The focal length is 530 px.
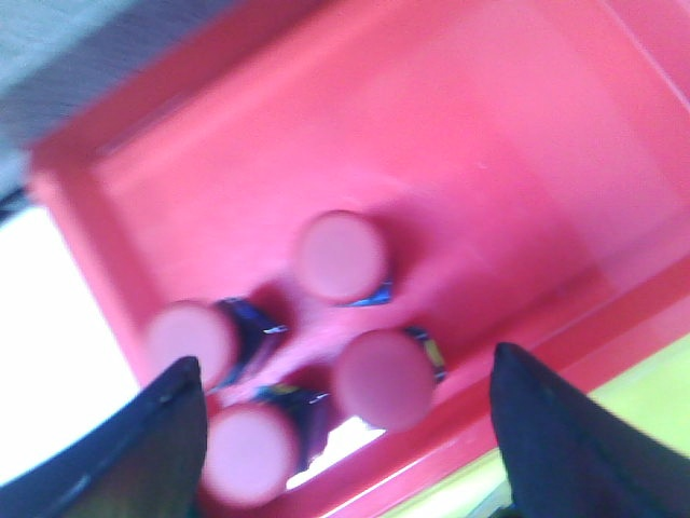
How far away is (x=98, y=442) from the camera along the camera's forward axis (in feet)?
0.267

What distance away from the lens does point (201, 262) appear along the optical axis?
29.2cm

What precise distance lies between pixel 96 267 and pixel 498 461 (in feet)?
0.726

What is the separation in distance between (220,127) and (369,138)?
84mm

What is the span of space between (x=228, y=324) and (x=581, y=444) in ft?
0.507

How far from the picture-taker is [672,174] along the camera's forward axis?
258mm

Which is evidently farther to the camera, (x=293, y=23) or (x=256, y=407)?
(x=293, y=23)

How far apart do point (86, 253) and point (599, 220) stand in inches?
10.10

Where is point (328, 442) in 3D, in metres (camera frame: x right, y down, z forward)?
(-0.007, 0.099, 0.269)

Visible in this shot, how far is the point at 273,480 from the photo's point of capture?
0.198m

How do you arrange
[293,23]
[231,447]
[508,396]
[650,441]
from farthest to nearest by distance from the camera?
1. [293,23]
2. [231,447]
3. [508,396]
4. [650,441]

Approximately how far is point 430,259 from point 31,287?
0.228 m

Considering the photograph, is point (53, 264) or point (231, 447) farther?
point (53, 264)

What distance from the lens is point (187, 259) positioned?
29.3 cm

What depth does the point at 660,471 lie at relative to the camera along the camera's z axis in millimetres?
69

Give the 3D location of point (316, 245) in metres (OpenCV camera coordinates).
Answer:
(-0.010, 0.000, 0.207)

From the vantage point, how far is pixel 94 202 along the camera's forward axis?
0.293 m

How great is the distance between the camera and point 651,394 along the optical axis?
0.250 metres

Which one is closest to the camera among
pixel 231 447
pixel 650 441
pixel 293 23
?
pixel 650 441

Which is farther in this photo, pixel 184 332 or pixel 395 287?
pixel 395 287

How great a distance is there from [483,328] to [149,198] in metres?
0.195

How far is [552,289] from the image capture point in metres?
0.261

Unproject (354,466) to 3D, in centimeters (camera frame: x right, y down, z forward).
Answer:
(0.6, 10.6, 25.8)
